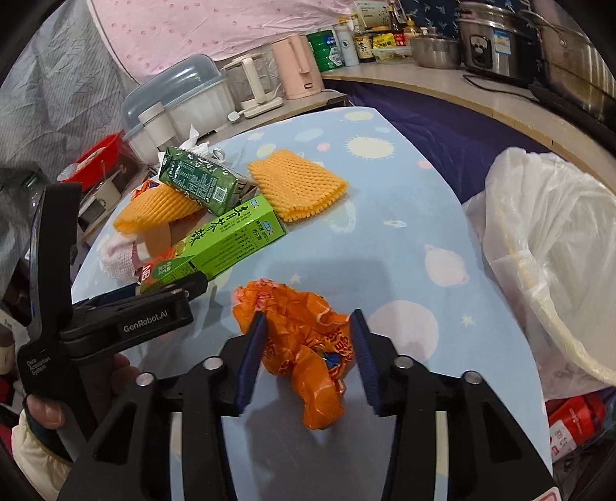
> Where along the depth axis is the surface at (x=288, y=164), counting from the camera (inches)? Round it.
~10 inches
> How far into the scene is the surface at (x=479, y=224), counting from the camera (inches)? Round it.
~7 inches
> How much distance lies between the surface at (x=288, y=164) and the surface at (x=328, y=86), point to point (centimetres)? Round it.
~70 centimetres
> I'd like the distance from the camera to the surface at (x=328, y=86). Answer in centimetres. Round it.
~71 centimetres
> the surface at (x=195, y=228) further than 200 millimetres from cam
yep
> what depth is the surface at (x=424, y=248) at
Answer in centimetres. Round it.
~17 centimetres
